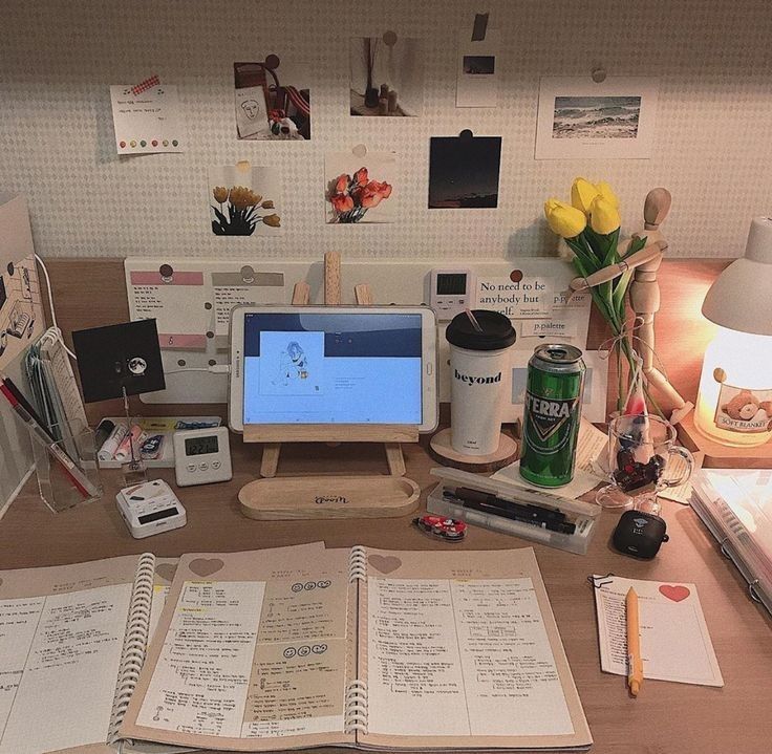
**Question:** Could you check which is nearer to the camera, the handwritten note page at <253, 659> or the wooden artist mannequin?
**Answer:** the handwritten note page

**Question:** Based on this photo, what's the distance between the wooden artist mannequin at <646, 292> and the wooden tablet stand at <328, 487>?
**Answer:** 0.44 m

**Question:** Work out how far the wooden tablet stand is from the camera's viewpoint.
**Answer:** 1.36 m

